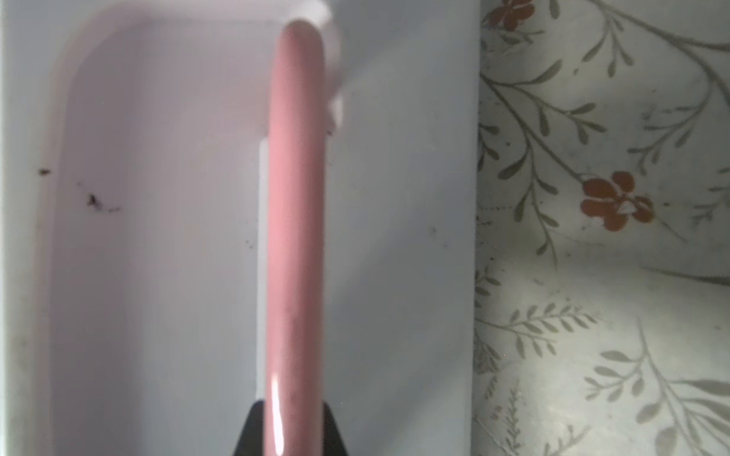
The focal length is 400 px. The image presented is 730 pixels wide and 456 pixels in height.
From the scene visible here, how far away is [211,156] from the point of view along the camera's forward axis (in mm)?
84

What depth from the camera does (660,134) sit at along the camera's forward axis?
0.461 ft

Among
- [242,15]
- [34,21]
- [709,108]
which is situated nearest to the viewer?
[34,21]

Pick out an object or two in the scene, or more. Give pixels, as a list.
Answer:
- pink handle [296,218]

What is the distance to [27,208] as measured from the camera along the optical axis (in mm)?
65

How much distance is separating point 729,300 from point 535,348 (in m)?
0.055

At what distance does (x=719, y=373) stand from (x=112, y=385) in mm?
164

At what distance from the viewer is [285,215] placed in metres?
0.061

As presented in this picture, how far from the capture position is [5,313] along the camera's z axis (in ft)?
0.211

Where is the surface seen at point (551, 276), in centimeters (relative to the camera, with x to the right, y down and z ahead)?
(6.6, 1.6, 16.2)

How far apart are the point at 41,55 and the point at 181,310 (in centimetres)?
5.5

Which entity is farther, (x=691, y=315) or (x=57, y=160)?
(x=691, y=315)

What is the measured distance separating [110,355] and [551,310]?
0.146 meters

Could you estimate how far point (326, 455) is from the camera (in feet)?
0.251

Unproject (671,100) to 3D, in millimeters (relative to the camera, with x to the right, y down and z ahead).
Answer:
(91, -37, 138)

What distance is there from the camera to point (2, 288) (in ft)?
0.209

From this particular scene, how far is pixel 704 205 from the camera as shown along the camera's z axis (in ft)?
0.447

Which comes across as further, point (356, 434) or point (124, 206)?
point (356, 434)
